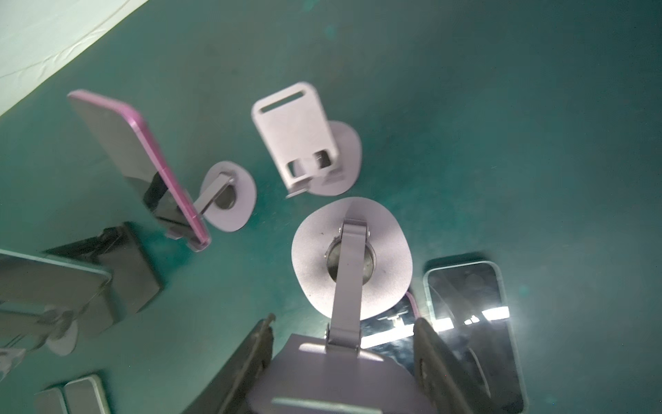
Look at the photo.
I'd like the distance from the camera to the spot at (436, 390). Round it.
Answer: about 6 cm
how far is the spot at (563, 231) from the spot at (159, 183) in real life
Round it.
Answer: about 38 cm
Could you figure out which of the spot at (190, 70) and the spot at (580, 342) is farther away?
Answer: the spot at (190, 70)
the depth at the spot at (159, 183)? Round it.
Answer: about 20 cm
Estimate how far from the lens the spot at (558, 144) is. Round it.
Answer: about 22 cm
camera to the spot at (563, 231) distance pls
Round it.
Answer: about 22 cm
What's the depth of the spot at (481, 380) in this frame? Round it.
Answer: about 23 cm
